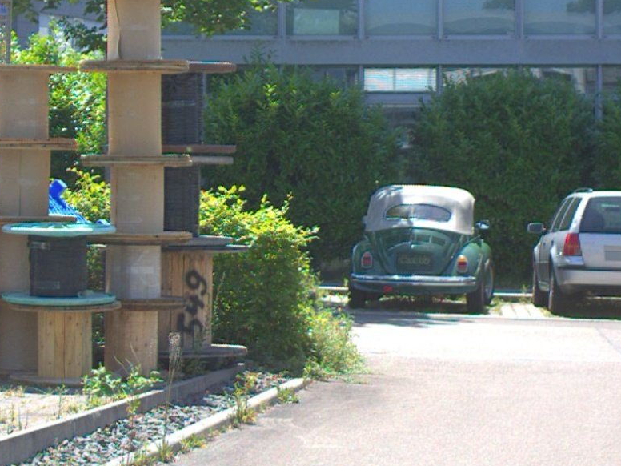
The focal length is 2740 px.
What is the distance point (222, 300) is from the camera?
20.6 m

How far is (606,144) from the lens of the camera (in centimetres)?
3872

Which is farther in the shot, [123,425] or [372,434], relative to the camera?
[372,434]

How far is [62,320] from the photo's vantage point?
19.6 meters

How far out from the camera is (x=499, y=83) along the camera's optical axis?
3897 cm

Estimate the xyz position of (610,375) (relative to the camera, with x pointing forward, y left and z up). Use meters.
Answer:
(22.41, -2.42, -1.15)

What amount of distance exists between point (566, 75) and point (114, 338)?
79.1ft

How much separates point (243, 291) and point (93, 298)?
286cm

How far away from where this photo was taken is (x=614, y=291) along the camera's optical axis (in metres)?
32.1

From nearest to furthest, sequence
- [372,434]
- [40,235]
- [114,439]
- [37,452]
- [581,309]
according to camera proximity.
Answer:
[37,452] < [114,439] < [372,434] < [40,235] < [581,309]

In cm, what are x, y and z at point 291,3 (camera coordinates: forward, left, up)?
(3462, 23, 287)

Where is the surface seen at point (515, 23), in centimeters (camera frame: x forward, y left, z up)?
(4196, -312, 317)

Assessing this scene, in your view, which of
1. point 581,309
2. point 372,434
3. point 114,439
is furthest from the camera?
point 581,309

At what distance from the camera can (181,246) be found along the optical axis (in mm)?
19594

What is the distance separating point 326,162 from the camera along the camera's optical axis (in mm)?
37647

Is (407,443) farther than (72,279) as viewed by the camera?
No

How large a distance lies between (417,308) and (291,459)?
16.0 metres

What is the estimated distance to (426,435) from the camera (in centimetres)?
1753

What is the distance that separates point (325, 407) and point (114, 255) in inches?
83.7

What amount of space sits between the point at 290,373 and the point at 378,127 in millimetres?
17003

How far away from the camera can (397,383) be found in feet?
70.1

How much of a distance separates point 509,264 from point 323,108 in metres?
6.13

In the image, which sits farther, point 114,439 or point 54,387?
point 54,387
